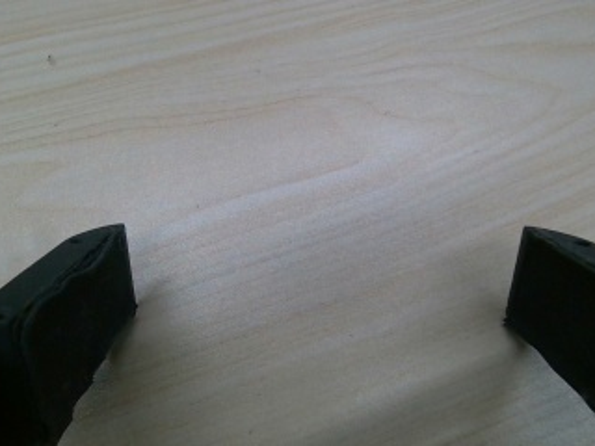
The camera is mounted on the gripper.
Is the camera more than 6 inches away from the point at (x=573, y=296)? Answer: No.
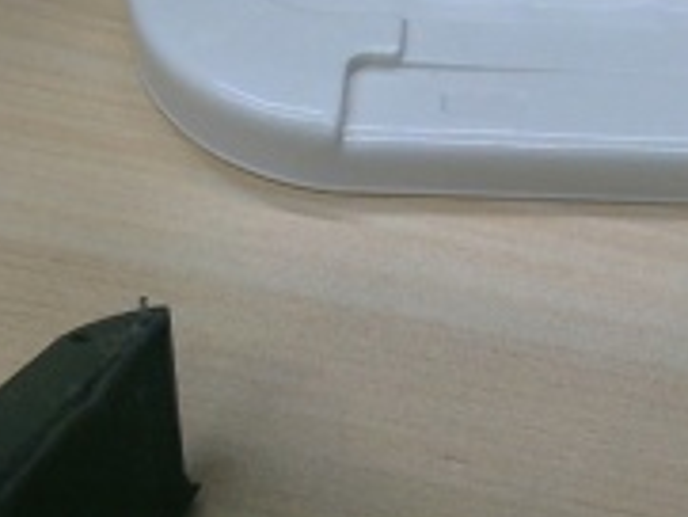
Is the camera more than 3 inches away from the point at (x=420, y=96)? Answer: Yes.
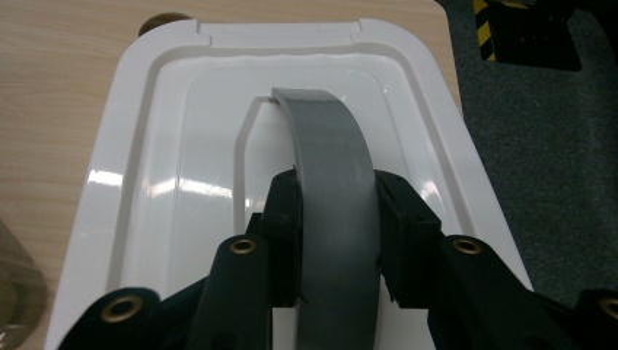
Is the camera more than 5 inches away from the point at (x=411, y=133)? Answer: Yes.
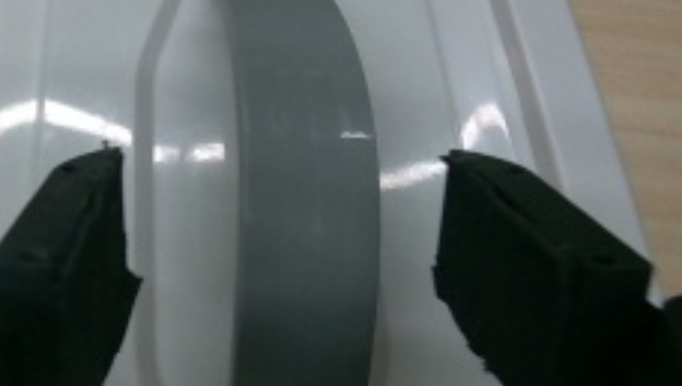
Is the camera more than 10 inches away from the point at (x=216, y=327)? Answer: No.
